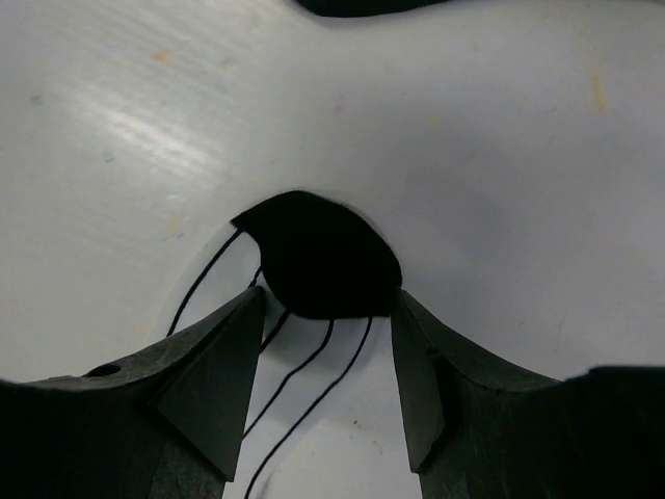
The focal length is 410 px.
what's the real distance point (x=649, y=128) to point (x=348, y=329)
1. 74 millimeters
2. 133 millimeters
2. 133 millimeters
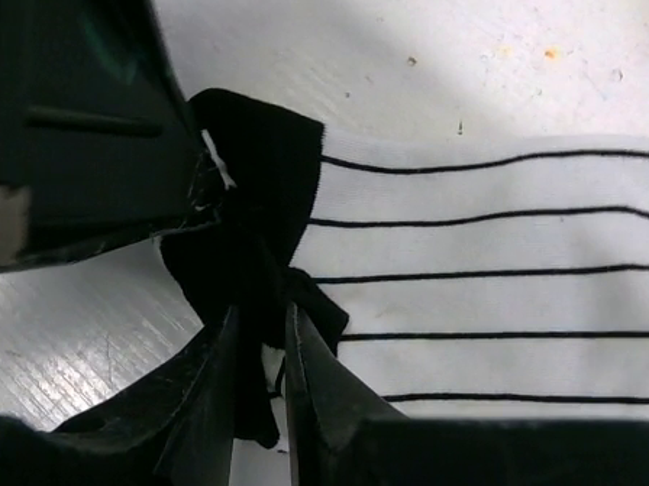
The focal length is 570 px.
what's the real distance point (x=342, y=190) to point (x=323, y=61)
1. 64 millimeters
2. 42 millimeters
2. 42 millimeters
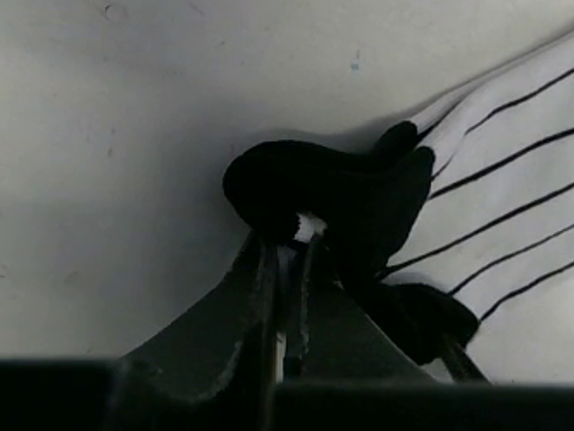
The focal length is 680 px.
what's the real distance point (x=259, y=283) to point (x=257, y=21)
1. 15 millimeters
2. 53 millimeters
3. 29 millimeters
2. 53 millimeters
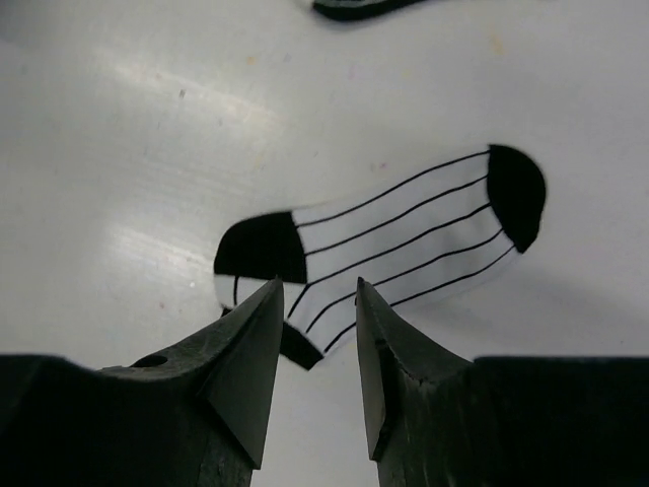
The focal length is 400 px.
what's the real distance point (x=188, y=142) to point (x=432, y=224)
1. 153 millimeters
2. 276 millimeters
1. 153 millimeters
